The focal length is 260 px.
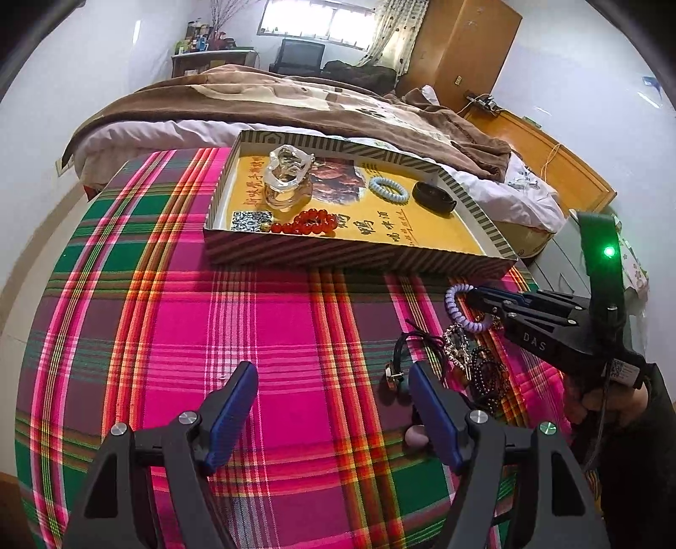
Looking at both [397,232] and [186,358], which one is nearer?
[186,358]

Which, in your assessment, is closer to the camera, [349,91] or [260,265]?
[260,265]

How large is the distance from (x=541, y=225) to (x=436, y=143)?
21.99 inches

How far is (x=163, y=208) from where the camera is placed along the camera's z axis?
0.688ft

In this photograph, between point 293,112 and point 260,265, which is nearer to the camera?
point 260,265

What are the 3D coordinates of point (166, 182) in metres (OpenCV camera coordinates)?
(-0.198, -0.133, 0.237)

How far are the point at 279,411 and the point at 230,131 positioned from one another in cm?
61.5

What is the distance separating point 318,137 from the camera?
321mm

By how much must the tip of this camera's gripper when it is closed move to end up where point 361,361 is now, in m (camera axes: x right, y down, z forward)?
(0.017, 0.009, 0.037)

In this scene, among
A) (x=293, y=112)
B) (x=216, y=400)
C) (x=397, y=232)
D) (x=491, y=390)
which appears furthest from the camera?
(x=293, y=112)

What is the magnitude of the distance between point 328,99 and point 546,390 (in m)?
1.267

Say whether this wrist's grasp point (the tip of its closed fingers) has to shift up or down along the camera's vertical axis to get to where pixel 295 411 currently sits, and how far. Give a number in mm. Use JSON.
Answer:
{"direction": "down", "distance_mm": 32}

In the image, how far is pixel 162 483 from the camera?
3.41 inches

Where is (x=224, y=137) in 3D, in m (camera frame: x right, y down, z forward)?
(-0.259, -0.371, 0.486)

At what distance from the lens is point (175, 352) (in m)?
0.137

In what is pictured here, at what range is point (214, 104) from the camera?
56.1cm

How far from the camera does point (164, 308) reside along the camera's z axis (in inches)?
5.96

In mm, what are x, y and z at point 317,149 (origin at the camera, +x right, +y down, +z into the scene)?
(-25, -211, 333)

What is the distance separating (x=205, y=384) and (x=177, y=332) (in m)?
0.041

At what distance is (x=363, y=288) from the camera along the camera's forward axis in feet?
0.685

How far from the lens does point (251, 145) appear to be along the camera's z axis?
1.000ft

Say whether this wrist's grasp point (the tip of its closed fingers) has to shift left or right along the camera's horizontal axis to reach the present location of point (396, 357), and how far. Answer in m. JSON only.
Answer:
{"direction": "right", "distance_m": 0.039}

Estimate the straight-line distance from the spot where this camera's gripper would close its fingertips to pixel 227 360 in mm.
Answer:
67

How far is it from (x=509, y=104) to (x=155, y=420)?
93.14 inches

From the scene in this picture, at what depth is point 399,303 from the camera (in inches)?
8.22

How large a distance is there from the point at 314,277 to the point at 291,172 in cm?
12.1

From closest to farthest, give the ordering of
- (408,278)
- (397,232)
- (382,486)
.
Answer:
(382,486), (408,278), (397,232)
